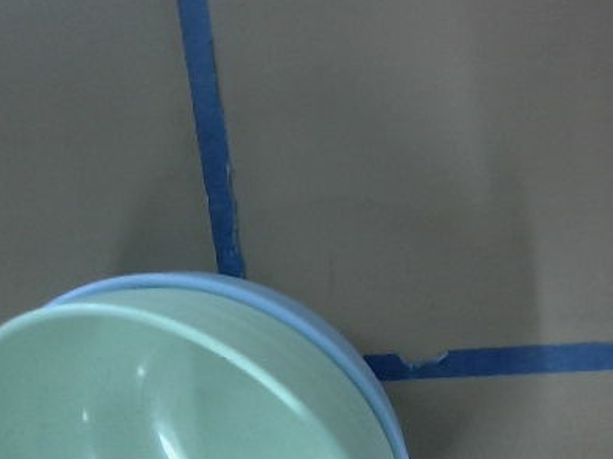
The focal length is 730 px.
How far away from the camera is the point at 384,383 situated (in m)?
0.246

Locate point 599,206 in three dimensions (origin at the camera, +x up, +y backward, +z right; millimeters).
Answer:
(7, -219, 90)

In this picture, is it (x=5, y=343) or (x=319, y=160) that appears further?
(x=319, y=160)

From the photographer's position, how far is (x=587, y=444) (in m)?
0.233

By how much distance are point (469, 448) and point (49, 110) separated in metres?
0.184

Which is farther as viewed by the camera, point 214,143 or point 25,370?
point 214,143

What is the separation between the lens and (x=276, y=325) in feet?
0.648

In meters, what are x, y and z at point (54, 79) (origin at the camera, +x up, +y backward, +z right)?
(0.051, -0.255, -0.085)

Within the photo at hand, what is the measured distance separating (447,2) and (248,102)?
0.070 metres

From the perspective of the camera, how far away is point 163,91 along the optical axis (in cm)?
24.7

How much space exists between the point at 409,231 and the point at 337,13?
0.072m

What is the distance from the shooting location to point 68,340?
22.7cm

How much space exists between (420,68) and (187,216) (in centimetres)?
9.3

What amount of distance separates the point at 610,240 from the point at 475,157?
0.049 meters

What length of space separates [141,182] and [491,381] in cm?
13.6

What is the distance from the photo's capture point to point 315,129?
0.776ft

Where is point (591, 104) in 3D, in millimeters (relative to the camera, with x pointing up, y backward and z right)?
(38, -215, 86)

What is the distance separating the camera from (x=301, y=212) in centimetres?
24.3

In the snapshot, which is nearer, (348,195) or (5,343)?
(5,343)

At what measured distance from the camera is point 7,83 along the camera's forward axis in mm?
260

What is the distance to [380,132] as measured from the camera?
0.232 meters
